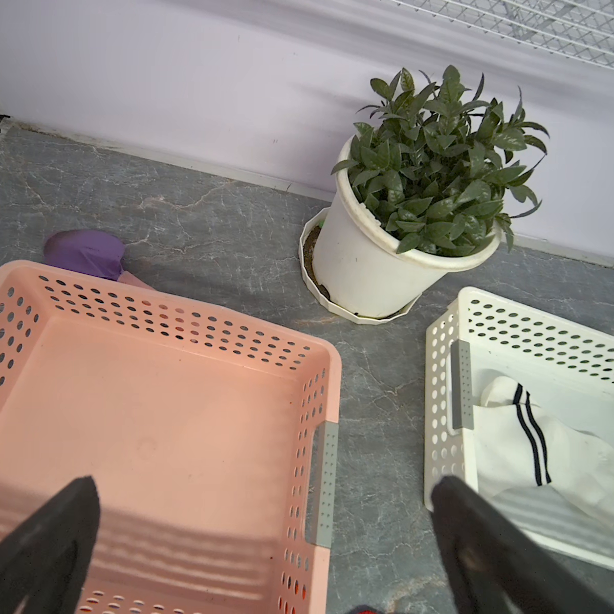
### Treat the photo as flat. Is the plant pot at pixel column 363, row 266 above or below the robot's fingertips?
Above

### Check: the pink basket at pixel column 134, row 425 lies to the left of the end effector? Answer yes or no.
Yes

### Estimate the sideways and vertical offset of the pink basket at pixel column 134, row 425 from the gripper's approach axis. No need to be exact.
Left by 5 inches, down by 6 inches

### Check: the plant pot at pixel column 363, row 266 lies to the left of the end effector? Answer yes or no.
No

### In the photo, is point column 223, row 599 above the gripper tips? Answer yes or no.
No

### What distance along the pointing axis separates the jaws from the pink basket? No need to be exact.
About 7 inches

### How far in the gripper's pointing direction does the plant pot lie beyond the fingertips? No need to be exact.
About 10 inches

